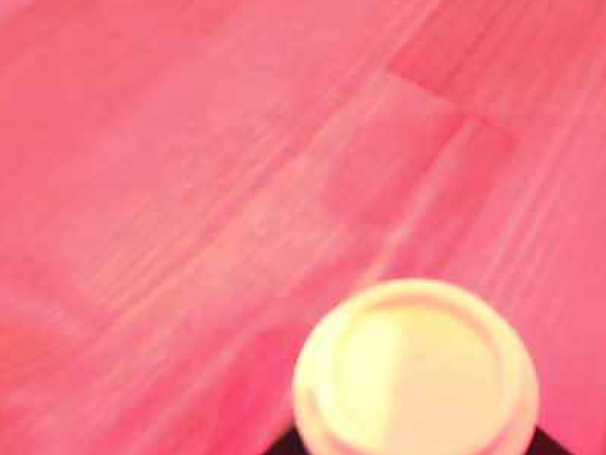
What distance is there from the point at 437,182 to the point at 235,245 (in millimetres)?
53

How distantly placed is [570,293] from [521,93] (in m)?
0.07

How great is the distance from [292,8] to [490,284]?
4.18 inches

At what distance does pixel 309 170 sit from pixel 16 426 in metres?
0.09

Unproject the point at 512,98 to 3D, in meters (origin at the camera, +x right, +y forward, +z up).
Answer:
(0.059, 0.193, 0.037)

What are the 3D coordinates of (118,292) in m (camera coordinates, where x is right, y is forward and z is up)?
(-0.038, 0.149, -0.014)

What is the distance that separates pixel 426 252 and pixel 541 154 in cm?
4.8

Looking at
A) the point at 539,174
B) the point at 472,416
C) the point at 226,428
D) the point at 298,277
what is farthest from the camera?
the point at 539,174

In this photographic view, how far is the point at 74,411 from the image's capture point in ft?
0.44

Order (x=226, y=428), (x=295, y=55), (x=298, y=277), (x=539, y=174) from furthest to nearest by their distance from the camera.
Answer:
(x=295, y=55) → (x=539, y=174) → (x=298, y=277) → (x=226, y=428)

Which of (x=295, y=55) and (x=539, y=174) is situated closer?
(x=539, y=174)

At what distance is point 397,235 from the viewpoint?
162 mm

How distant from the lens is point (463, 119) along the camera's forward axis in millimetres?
187

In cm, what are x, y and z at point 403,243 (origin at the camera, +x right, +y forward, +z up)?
(2.4, 16.0, -0.4)

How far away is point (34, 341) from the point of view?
0.14m

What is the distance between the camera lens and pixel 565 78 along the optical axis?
200 millimetres

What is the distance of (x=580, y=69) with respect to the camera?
0.20 meters

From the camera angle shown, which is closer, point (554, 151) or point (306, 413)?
point (306, 413)

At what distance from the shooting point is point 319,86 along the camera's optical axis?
191 mm

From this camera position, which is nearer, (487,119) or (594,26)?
(487,119)

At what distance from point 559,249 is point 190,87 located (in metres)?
0.10

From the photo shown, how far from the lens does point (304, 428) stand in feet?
0.29

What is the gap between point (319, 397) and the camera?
0.289 feet
